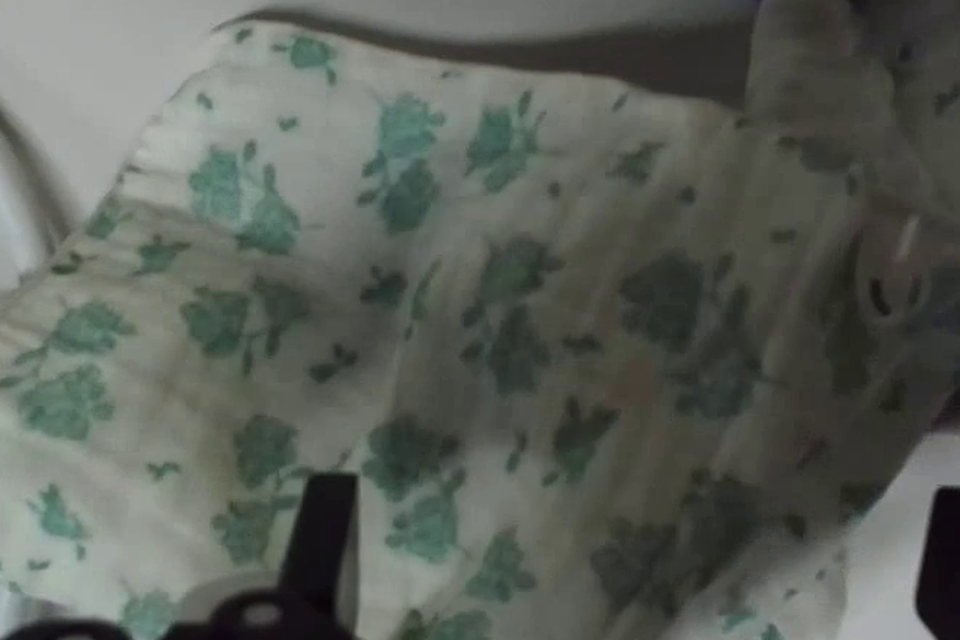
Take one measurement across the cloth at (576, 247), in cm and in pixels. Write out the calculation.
Real size ≈ 15.7 cm
Edge pixels: (210, 46), (924, 438)
Size in pixels = √((924 − 210)² + (438 − 46)²) = 815 px
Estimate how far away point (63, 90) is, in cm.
22.5
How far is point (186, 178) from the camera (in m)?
0.214
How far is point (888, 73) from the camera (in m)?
0.193
